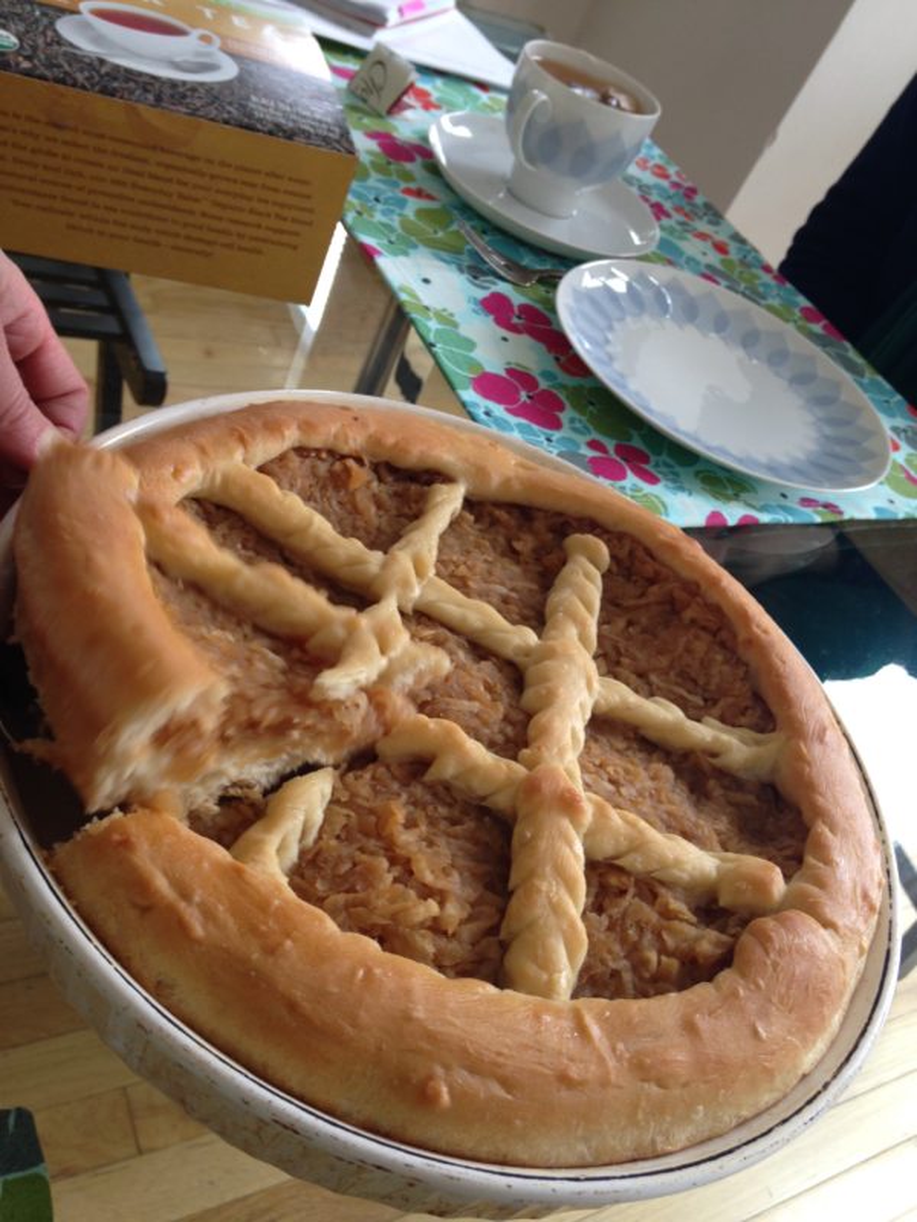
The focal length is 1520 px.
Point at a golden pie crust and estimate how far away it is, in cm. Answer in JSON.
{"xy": [369, 706], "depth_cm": 46.5}
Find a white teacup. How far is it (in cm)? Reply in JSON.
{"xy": [572, 126], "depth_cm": 69.4}
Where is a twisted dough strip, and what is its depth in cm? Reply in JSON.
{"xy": [483, 623], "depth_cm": 50.5}
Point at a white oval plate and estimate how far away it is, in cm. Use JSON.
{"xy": [722, 376], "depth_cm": 69.4}
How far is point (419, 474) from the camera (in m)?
0.545
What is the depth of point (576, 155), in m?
0.703
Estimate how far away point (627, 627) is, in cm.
54.2
